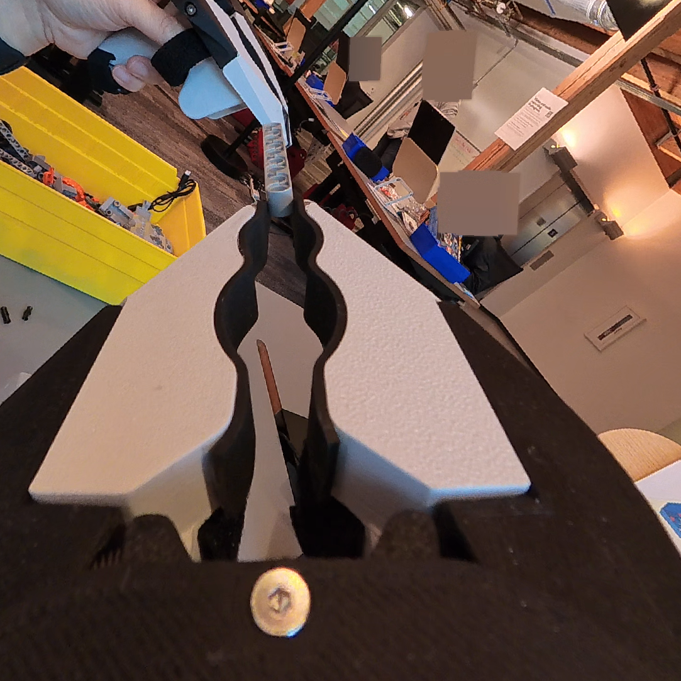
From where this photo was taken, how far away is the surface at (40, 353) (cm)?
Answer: about 43.7 centimeters
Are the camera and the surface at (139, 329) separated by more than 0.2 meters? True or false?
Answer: false
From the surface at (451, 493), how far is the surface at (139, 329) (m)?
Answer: about 0.056 meters
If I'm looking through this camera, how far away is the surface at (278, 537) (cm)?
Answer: about 55.0 centimeters
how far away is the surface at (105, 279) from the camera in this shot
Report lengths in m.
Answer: about 0.510 meters
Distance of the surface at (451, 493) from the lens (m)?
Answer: about 0.071 meters
